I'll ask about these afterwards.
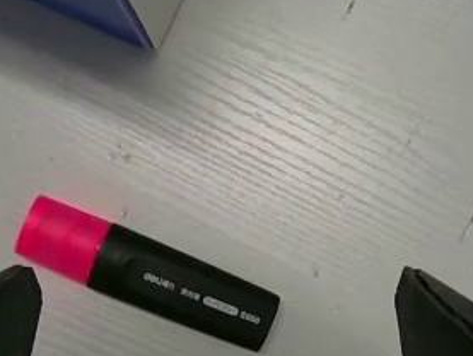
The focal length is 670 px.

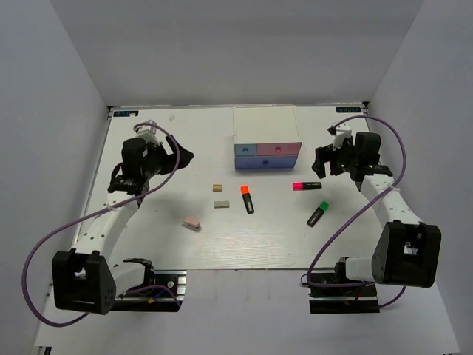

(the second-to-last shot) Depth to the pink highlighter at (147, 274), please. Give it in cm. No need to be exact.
26 cm.
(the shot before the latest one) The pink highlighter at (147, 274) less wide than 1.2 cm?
No.
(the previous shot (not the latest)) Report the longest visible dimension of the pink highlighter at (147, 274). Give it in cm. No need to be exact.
11 cm.
